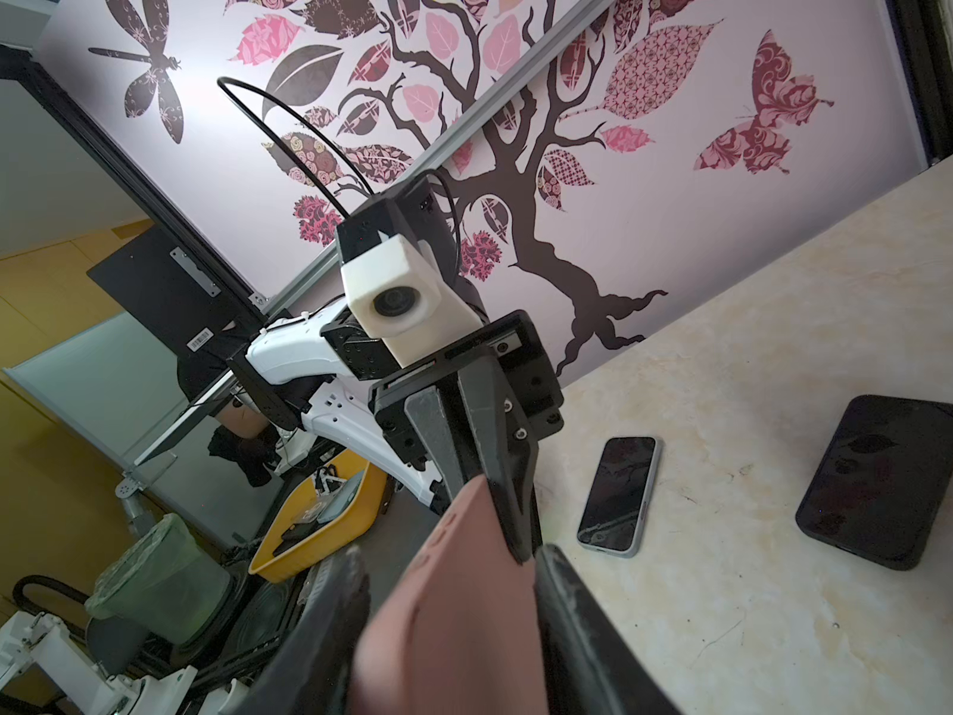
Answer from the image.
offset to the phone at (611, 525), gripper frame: Right by 7.6 inches, then down by 11.9 inches, then forward by 10.3 inches.
